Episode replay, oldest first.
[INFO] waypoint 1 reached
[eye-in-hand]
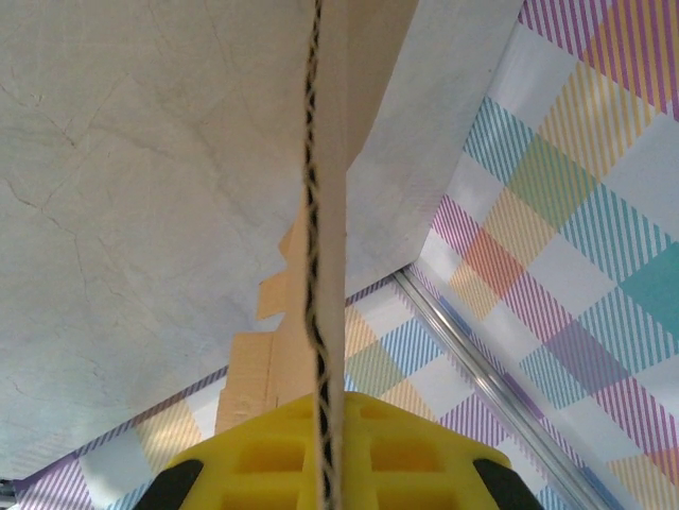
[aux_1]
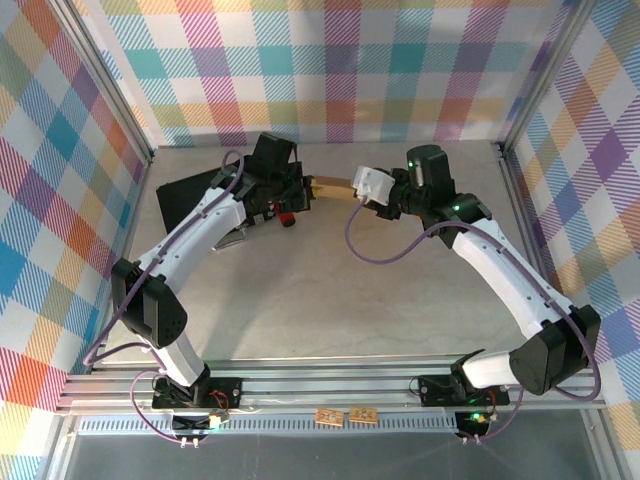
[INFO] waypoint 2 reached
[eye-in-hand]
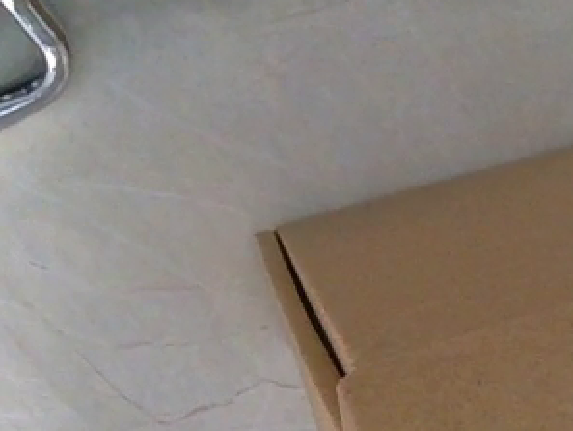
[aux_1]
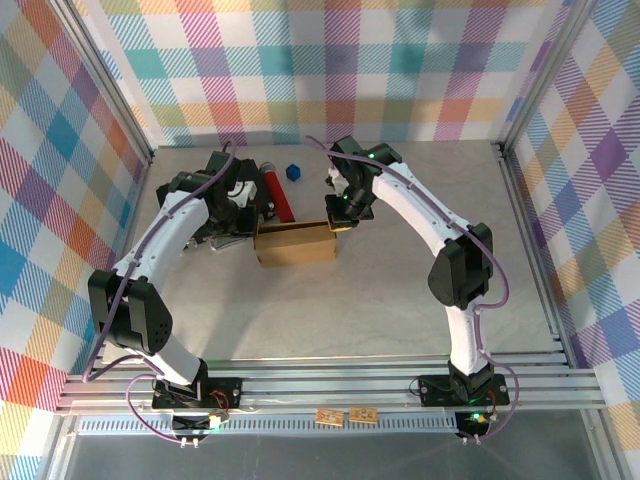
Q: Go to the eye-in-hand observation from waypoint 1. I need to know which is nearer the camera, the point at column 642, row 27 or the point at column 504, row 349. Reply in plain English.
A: For the point at column 642, row 27 versus the point at column 504, row 349, closer to the camera is the point at column 642, row 27.
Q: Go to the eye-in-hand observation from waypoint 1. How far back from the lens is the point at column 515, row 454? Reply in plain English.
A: The point at column 515, row 454 lies at roughly 27.8 inches from the camera.
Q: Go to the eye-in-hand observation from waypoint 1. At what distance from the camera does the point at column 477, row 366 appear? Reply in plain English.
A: The camera sees the point at column 477, row 366 at a depth of 29.8 inches.
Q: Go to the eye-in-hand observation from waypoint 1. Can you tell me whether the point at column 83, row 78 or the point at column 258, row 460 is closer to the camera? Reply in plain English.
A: Measured from the camera, the closer of the point at column 83, row 78 and the point at column 258, row 460 is the point at column 258, row 460.
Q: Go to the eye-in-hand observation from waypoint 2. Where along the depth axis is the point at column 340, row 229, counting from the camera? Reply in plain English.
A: In camera coordinates, the point at column 340, row 229 has a depth of 8.6 inches.
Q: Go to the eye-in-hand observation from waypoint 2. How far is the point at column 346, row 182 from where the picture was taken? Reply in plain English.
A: The depth of the point at column 346, row 182 is 9.6 inches.
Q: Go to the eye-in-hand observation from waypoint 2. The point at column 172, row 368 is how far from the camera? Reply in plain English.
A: The point at column 172, row 368 sits 9.6 inches from the camera.
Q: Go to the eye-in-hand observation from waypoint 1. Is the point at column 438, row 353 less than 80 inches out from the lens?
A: yes
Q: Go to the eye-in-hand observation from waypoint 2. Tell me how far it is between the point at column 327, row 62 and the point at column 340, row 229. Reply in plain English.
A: The Euclidean distance from the point at column 327, row 62 to the point at column 340, row 229 measures 2.1 inches.
